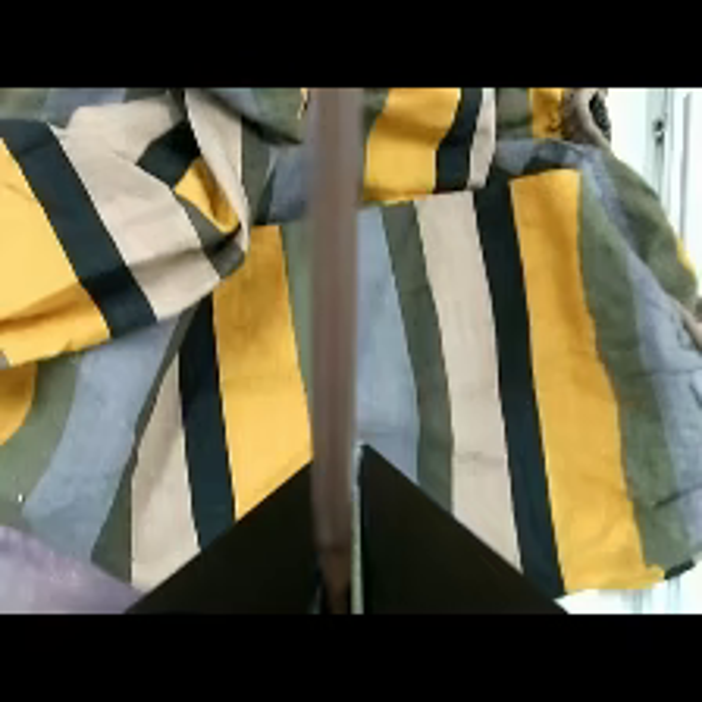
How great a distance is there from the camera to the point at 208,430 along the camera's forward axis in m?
0.26

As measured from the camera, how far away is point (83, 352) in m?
0.22

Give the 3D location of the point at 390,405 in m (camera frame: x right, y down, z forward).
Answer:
(0.023, 0.016, 0.275)

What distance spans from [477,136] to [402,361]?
0.10m

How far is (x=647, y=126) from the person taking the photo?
0.33 metres

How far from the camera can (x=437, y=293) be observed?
286 millimetres

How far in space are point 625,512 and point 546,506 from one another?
27 mm

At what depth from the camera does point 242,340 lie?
272 mm

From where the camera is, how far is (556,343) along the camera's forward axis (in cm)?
28.3

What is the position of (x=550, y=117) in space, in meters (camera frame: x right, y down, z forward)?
(0.095, -0.105, 0.320)

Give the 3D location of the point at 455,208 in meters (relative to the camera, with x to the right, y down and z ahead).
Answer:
(0.050, -0.060, 0.294)

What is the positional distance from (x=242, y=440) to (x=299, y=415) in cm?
2.2

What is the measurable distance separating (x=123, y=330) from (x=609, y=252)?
0.549 feet

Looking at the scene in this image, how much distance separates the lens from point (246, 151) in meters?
0.25

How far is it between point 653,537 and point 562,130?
0.17 m

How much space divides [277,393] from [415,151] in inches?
4.38

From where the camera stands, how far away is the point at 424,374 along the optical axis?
0.921 feet

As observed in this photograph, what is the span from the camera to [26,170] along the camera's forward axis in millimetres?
211

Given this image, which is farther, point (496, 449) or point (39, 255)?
point (496, 449)

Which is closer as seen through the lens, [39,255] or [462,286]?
[39,255]
